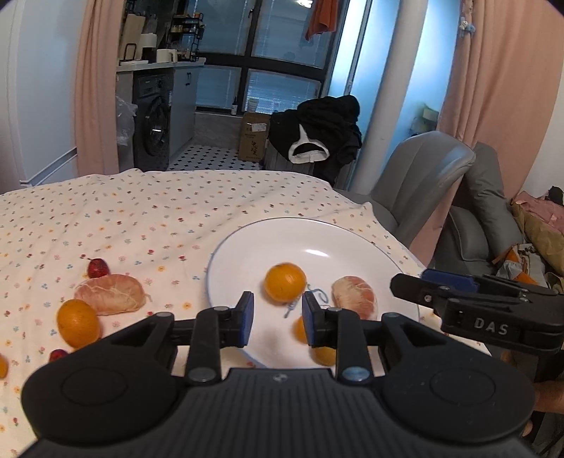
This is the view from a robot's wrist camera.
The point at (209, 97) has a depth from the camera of 244 cm.
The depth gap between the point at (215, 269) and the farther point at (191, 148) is 228 cm.
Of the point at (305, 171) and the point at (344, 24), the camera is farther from the point at (344, 24).
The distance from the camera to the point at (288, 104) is 252 cm.
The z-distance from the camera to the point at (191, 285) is 25 cm.
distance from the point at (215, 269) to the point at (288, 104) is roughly 269 cm
